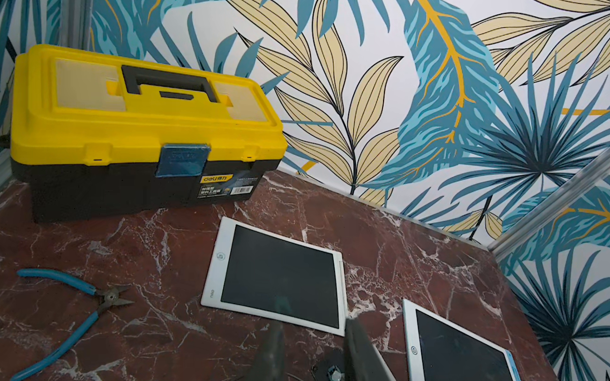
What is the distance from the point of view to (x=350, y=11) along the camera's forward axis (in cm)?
55.9

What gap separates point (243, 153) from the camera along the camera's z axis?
0.501 metres

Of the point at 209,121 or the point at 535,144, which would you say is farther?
the point at 535,144

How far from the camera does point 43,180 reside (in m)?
0.368

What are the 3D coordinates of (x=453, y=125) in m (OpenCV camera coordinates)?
(0.354, -0.147, 0.727)

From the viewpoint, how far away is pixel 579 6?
56.0cm

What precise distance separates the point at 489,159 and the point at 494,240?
1.052ft

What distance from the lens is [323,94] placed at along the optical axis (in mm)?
667

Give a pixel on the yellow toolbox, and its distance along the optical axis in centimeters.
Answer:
[138,119], 39.2 centimeters

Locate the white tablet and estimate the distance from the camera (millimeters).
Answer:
(278, 276), 562 millimeters

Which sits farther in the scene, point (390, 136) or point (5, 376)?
point (390, 136)

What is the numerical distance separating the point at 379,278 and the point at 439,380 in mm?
187

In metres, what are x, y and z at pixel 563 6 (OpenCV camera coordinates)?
(0.501, -0.335, 0.559)

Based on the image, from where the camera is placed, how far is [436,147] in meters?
0.767

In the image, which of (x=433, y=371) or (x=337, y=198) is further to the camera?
(x=337, y=198)

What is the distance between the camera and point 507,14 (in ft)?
1.864

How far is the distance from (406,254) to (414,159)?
0.727ft

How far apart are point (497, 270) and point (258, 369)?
1.029m

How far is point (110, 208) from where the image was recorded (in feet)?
1.554
